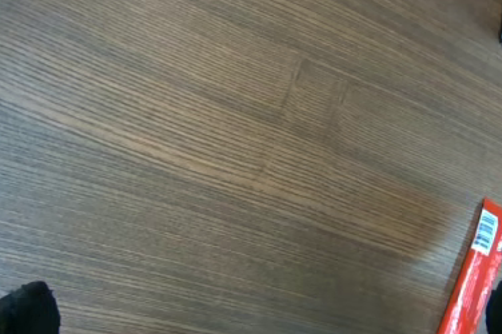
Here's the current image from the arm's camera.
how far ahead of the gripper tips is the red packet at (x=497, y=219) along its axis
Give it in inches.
About 8.5 inches.
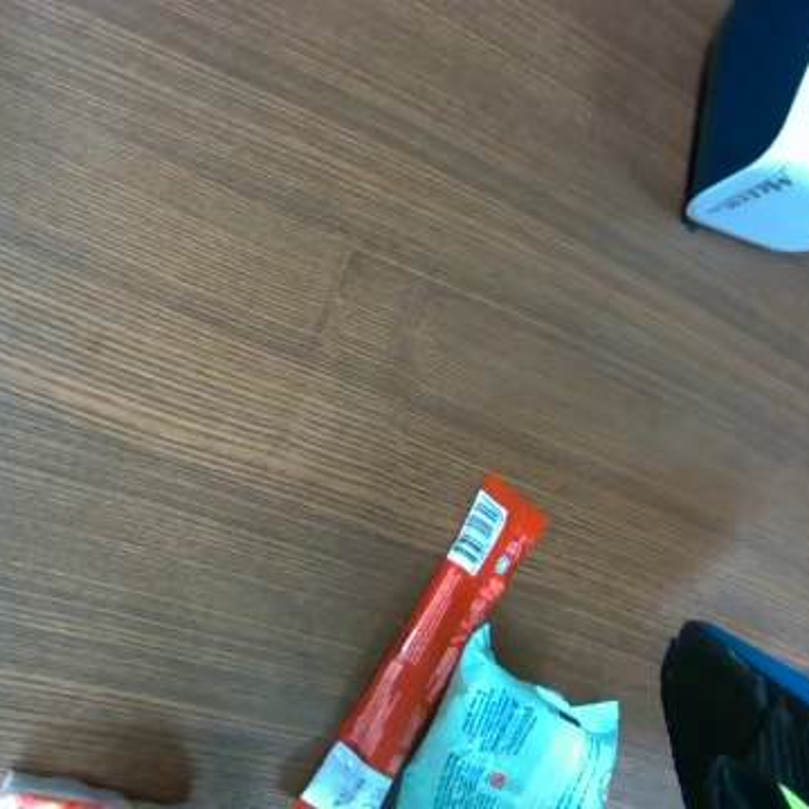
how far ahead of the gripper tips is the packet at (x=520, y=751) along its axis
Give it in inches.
About 4.6 inches.
